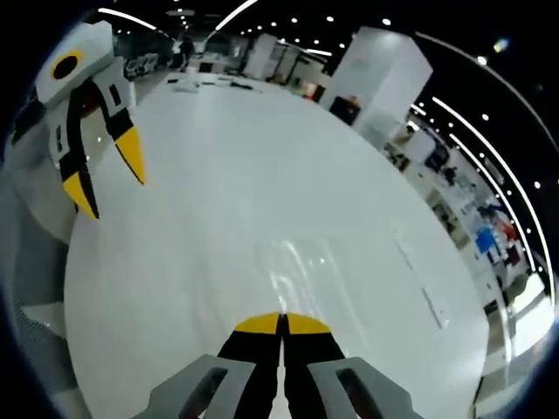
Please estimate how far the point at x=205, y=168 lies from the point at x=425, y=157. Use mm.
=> 2378mm.
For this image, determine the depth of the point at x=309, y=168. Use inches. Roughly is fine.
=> 17in.
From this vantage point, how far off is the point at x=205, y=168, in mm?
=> 296mm.
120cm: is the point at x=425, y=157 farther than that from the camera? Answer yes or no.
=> Yes.
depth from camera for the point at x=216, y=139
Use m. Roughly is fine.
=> 0.37m.
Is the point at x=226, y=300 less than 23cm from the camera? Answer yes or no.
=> Yes.
